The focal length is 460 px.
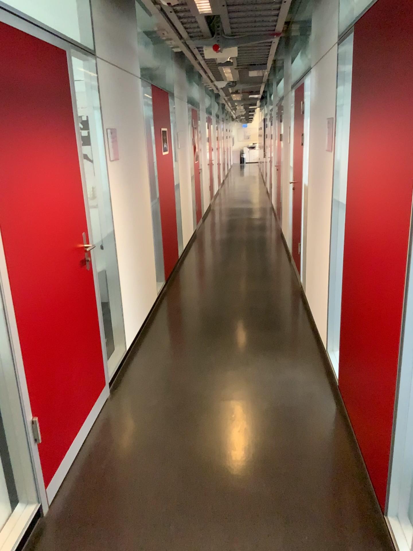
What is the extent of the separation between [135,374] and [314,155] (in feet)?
7.41

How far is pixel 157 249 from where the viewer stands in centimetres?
482

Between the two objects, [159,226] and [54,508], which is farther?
[159,226]

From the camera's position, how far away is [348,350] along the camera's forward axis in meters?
2.61

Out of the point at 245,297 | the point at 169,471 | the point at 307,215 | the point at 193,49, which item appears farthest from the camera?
the point at 245,297

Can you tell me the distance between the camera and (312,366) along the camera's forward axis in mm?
3326

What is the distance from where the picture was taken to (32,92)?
2.03 meters

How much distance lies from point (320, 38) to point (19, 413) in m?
3.10

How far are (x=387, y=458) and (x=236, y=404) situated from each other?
45.7 inches

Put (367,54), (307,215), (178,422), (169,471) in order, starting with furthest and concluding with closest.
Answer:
(307,215) > (178,422) > (169,471) > (367,54)

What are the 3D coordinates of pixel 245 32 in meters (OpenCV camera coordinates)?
(0.29, -1.74, 3.38)

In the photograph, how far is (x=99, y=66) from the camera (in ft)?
9.96

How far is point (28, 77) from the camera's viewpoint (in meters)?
1.99

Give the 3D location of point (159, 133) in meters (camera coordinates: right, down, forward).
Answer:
(-0.49, -1.44, 4.86)

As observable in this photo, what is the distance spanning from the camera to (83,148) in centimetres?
269

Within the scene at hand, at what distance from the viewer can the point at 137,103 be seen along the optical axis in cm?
401

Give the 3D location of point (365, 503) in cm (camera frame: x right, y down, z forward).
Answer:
(72, 106, 208)

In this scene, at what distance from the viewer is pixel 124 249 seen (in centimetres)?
353

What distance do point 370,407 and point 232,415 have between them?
0.98 meters

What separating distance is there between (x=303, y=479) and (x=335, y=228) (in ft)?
4.80

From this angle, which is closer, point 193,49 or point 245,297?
point 193,49

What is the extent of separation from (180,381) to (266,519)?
4.26 ft

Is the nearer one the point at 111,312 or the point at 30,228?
the point at 30,228
